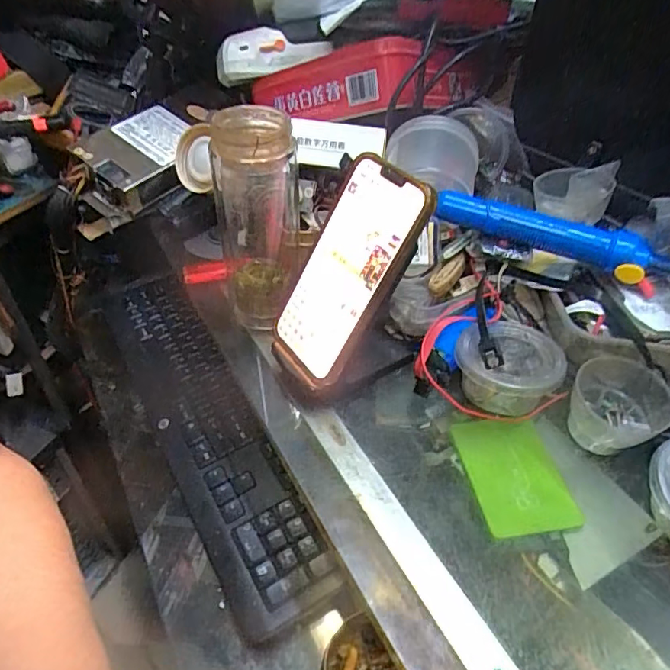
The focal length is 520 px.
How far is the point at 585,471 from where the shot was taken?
0.405 m

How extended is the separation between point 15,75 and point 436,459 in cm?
81.0

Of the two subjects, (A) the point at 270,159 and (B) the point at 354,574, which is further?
(A) the point at 270,159

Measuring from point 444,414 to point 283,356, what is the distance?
5.64 inches

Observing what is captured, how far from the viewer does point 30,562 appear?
0.273 metres

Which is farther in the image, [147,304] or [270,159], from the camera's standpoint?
[147,304]

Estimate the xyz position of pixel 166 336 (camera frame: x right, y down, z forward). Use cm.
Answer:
(-20.0, 0.1, 61.5)

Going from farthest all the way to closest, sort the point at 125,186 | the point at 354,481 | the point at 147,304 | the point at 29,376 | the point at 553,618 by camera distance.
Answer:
the point at 29,376 → the point at 147,304 → the point at 125,186 → the point at 354,481 → the point at 553,618

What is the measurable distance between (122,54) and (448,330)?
0.647 m

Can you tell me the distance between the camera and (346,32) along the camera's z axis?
1.768 ft

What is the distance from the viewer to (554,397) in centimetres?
40.5

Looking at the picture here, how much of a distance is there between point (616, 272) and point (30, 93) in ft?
2.724

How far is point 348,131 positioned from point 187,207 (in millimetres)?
197

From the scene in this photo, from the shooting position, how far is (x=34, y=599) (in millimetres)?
248

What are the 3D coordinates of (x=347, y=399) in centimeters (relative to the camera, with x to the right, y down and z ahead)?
(1.0, 5.0, 40.4)

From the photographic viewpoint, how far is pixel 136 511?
18.68 inches

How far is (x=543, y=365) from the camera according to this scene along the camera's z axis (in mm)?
392

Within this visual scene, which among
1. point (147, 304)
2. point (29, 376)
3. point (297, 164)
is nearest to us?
point (297, 164)

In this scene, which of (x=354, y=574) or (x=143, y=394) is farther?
(x=143, y=394)

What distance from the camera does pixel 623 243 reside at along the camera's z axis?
1.297 feet

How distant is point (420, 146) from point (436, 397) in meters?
0.228

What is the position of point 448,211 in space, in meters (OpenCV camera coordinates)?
(0.097, -0.105, 0.442)

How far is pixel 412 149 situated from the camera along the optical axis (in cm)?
48.2
